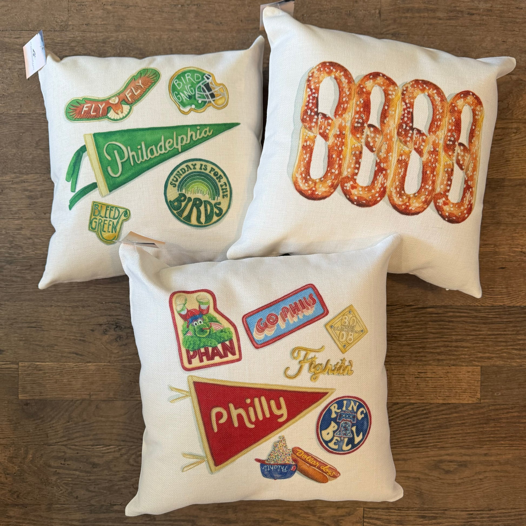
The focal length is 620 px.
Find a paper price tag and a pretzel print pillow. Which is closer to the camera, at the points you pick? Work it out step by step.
Paper price tag: pixel (35, 54), depth ~ 107.1 cm
Pretzel print pillow: pixel (373, 150), depth ~ 96.7 cm
Comparison: 96.7 < 107.1
Closer to the camera: pretzel print pillow
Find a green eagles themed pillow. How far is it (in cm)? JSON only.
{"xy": [150, 156], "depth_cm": 101.6}
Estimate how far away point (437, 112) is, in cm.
97.4
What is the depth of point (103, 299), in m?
1.131
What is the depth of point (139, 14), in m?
1.139
